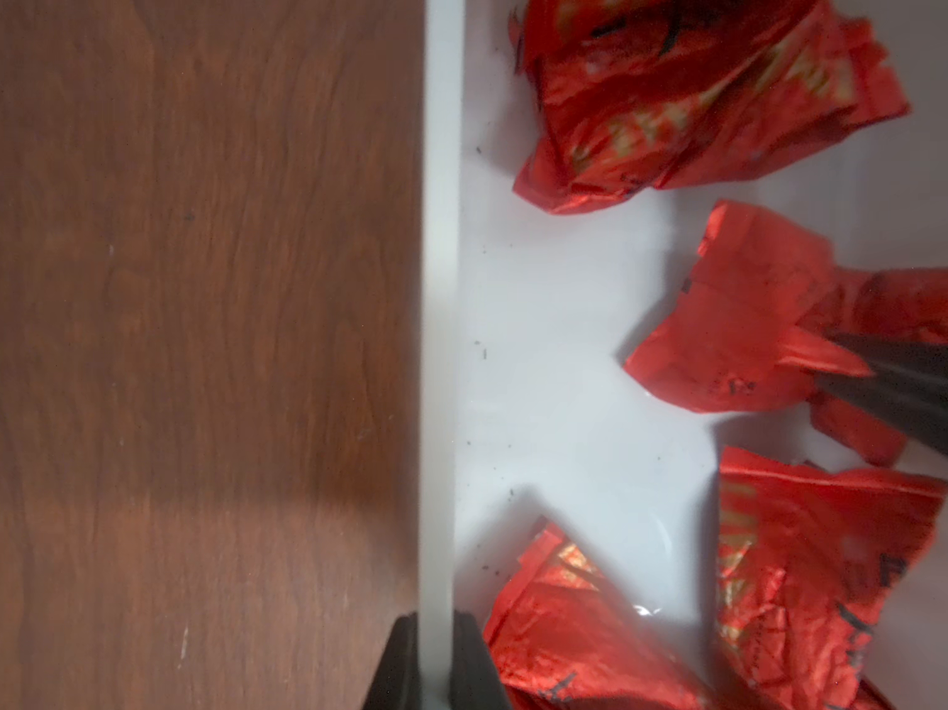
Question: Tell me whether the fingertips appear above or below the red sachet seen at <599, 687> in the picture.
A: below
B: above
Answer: B

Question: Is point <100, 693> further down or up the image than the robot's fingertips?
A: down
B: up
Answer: A

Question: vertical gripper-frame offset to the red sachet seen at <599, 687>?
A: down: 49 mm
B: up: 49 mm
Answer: A

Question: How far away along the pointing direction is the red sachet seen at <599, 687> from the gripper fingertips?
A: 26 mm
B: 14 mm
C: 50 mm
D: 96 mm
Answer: B

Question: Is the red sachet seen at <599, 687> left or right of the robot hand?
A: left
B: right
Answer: B

